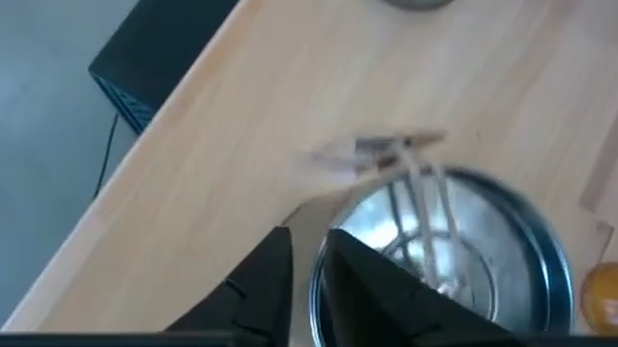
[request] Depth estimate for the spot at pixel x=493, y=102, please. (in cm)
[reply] I'd estimate 23.5 cm.
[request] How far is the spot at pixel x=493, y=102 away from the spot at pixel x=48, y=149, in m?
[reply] Around 1.176 m.
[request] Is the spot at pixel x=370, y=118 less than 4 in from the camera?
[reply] no
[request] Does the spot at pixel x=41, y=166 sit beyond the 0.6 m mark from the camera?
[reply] yes
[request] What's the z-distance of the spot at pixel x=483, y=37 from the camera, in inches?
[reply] Somewhere near 9.4 in.
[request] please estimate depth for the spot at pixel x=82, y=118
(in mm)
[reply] Close to 1126 mm.
